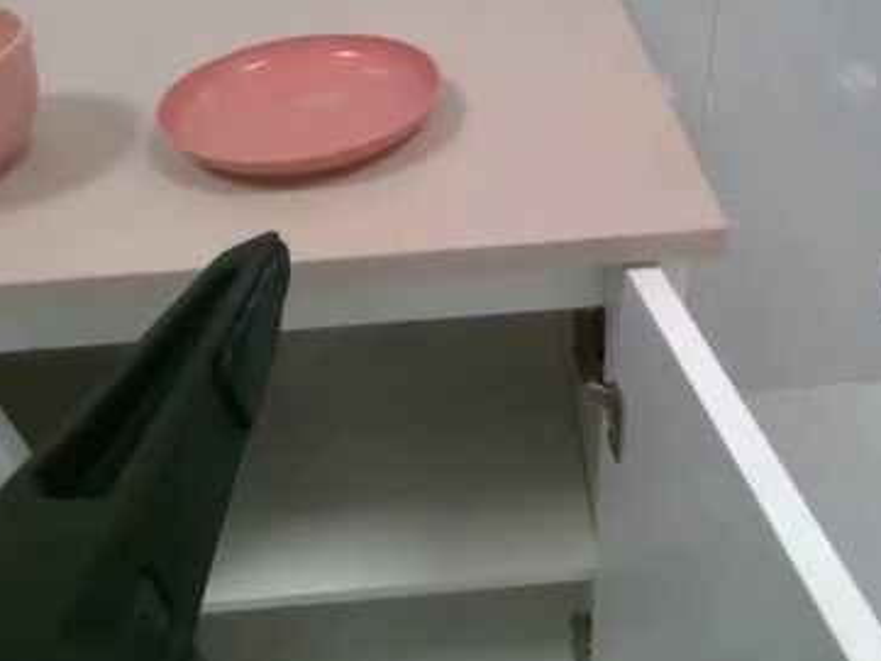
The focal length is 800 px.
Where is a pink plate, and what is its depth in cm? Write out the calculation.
Position in the image: (291, 108)
Edges: (163, 125), (438, 86)
Apparent size = √((438 - 163)² + (125 - 86)²) = 278 px
True size ≈ 16.6 cm
Depth = focal length · true size / apparent size = 800 · 16.6 / 278 = 47.8 cm
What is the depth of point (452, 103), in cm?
49.9
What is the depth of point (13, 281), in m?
0.380
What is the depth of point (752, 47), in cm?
100.8
